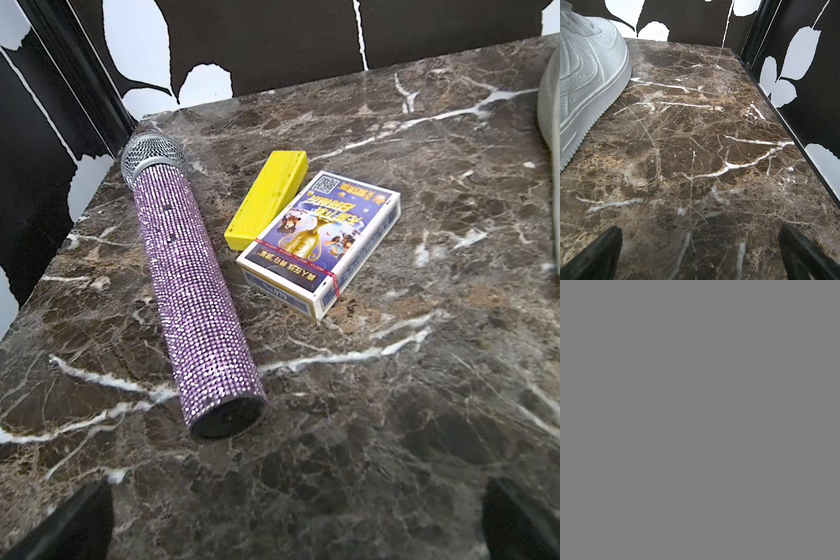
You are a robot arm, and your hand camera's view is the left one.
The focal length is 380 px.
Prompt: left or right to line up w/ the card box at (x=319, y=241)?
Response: The answer is right.

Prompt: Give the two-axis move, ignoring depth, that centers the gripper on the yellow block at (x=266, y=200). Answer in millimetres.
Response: The offset is 17 millimeters left and 17 millimeters up.

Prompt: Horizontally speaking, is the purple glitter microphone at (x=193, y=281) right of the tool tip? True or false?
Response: False

